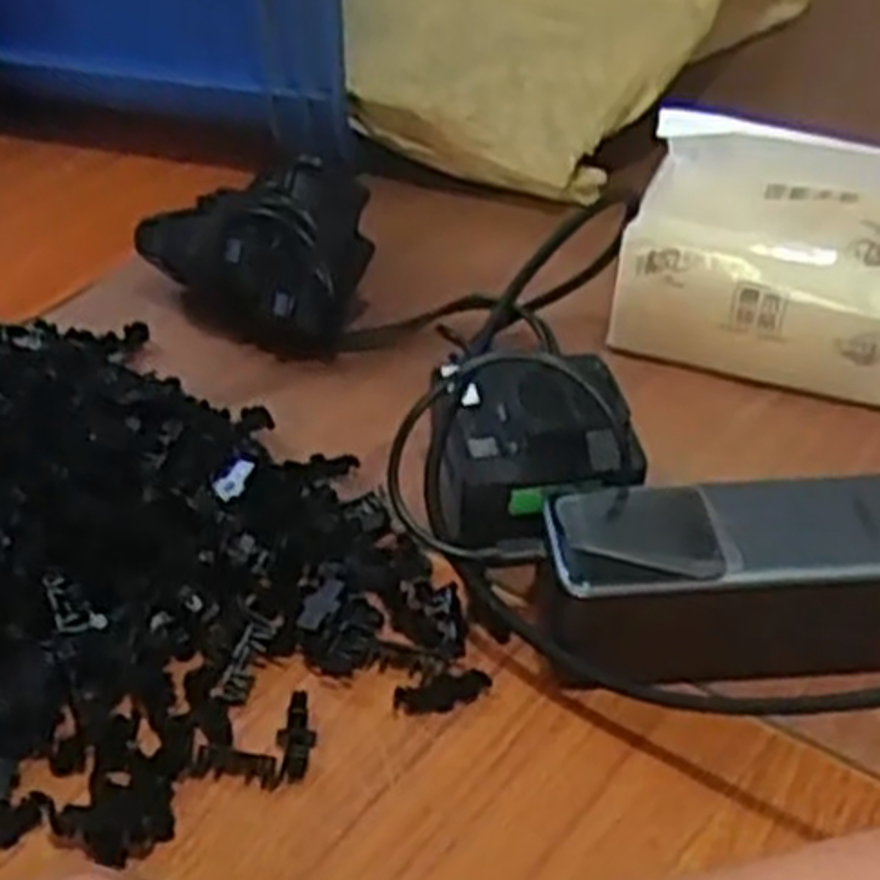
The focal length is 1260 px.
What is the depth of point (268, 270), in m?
0.574
